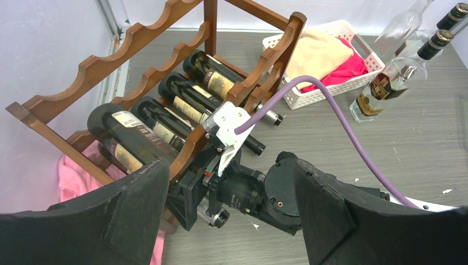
The scalloped rail at pixel [46, 106] lies to the gripper's left.
Moving straight along its axis, the tool tip reaches the level of the scalloped rail at pixel [46, 106] after 14.7 cm.
